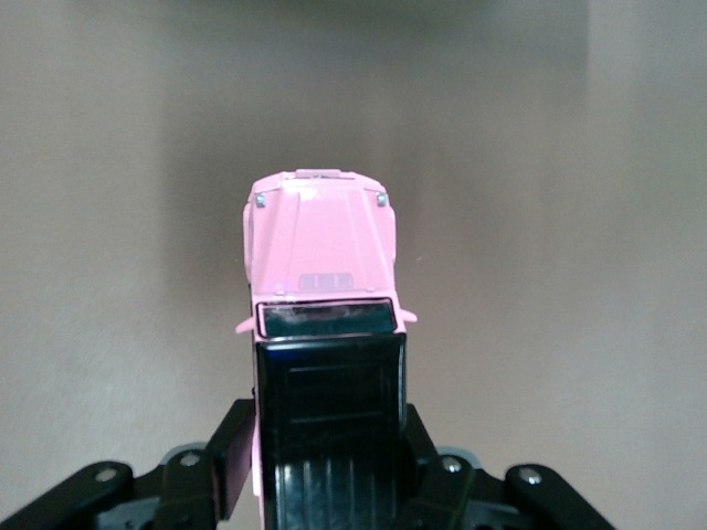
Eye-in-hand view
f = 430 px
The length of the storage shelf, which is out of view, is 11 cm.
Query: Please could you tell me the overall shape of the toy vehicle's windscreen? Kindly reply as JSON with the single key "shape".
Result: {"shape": "trapezoid"}
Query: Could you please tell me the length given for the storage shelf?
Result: The storage shelf's length is given as 11 cm.
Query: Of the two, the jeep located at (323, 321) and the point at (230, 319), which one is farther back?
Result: point at (230, 319)
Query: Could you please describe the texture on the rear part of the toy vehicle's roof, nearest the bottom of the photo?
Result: It has a series of parallel raised ridges running lengthwise.
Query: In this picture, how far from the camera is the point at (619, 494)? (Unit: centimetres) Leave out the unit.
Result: 36.9
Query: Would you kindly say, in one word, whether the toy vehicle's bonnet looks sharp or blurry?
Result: Sharp
